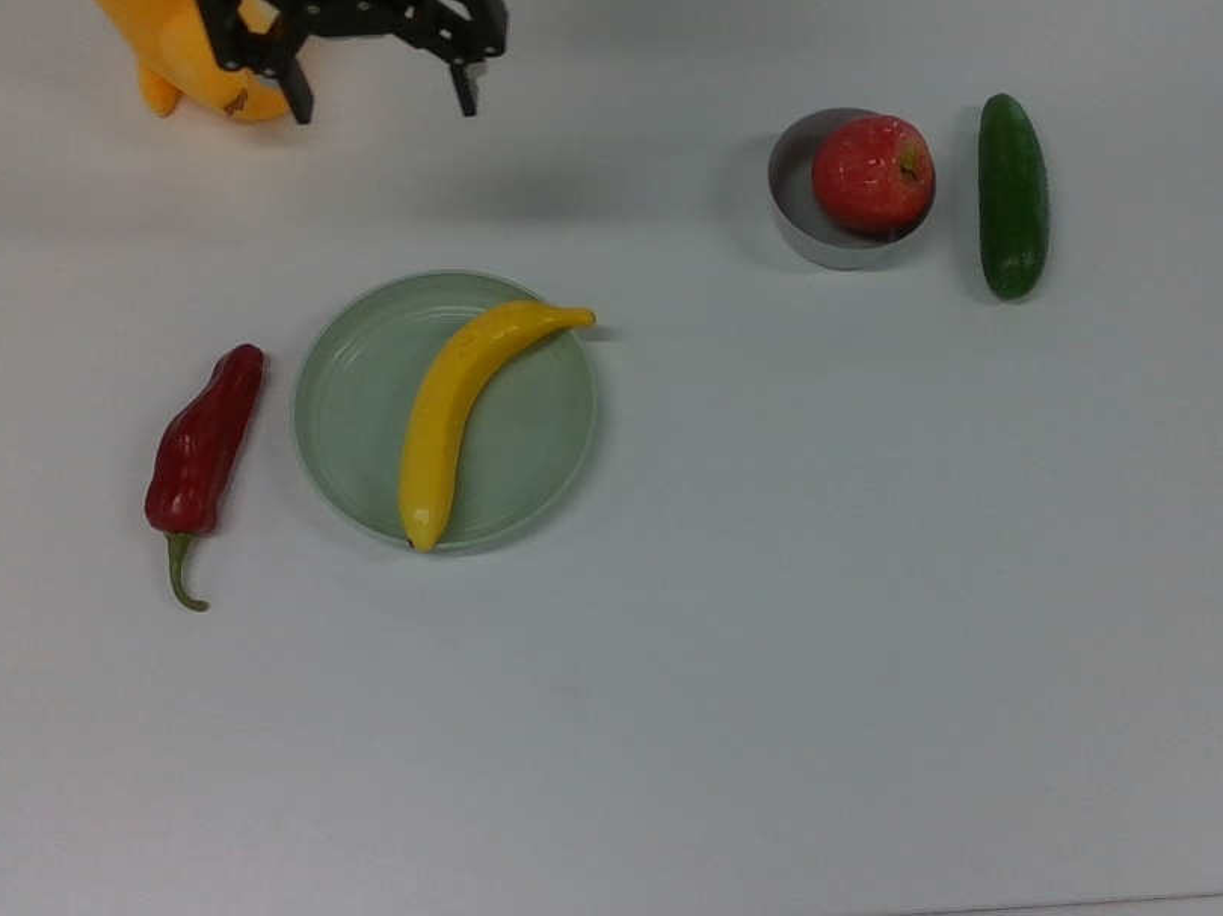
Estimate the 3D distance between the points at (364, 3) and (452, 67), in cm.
6.3
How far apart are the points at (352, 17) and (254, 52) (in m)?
0.064
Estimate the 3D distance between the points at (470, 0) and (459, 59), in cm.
4.1
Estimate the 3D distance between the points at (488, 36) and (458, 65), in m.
0.027
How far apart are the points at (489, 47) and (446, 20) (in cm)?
3.2
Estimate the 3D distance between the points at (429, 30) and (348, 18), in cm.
4.1
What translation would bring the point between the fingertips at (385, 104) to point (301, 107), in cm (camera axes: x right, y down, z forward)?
-4.4, 0.3, -0.9
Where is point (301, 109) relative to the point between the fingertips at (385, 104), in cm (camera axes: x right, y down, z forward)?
-4.4, 0.4, -0.9
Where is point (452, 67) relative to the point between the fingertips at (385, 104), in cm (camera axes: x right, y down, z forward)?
4.2, -1.2, -4.0
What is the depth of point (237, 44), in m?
0.690
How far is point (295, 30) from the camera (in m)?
0.673
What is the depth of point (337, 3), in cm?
66.4
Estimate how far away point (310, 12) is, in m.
0.659
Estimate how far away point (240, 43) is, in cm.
70.1
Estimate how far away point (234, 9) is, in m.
0.668
